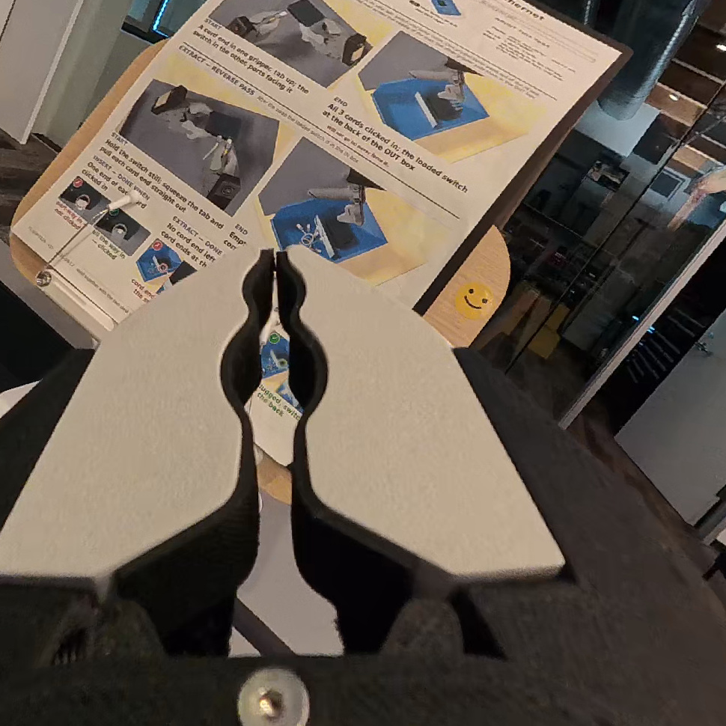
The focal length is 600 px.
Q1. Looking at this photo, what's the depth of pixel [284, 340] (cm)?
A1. 41.2 cm

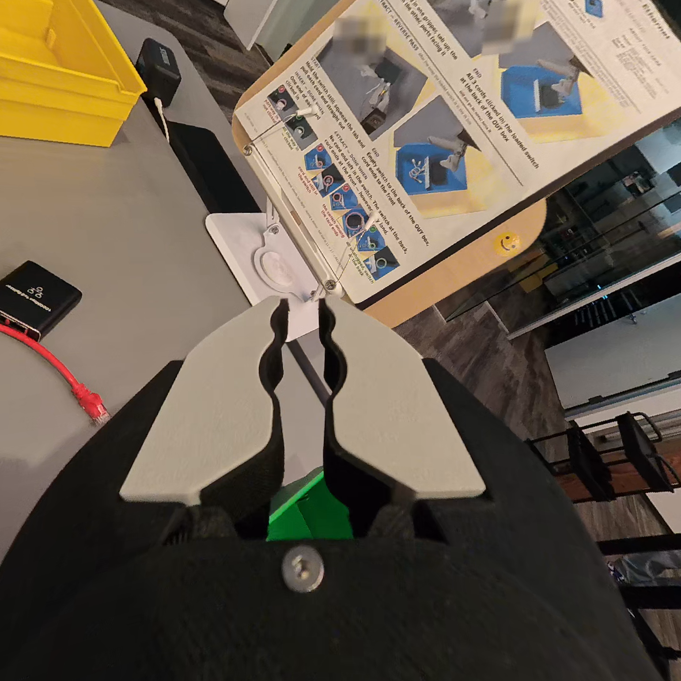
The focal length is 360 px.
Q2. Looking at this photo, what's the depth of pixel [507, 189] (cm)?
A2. 36.2 cm

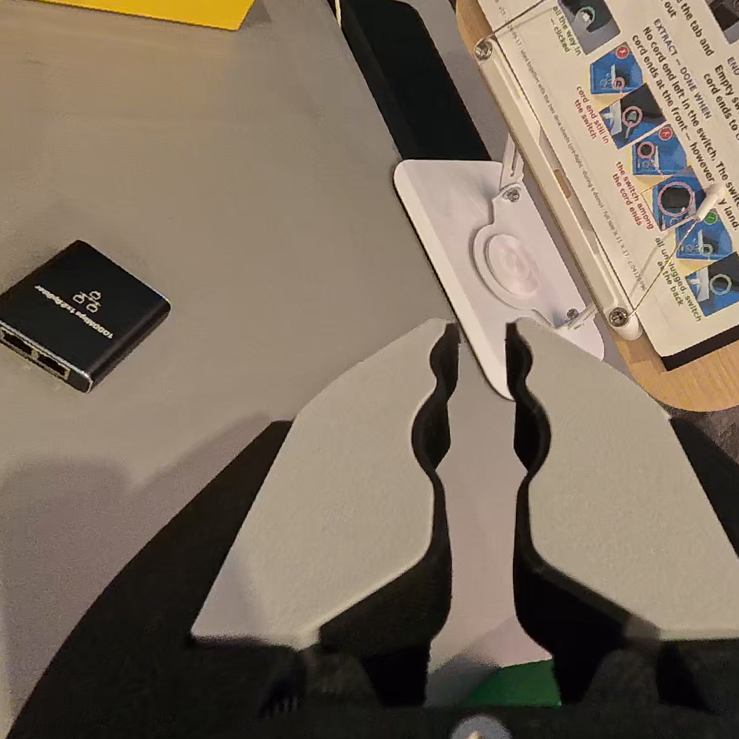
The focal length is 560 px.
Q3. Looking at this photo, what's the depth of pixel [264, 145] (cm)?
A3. 42.3 cm

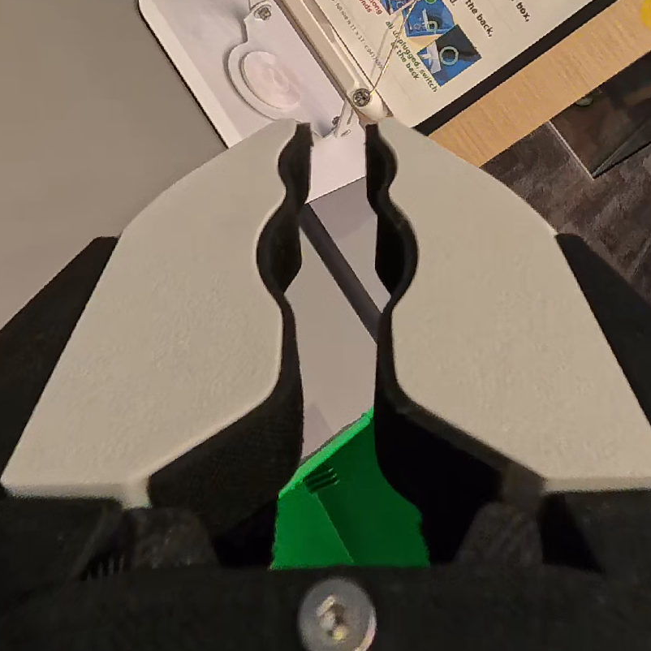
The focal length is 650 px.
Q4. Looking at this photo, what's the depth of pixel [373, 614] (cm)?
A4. 5.8 cm

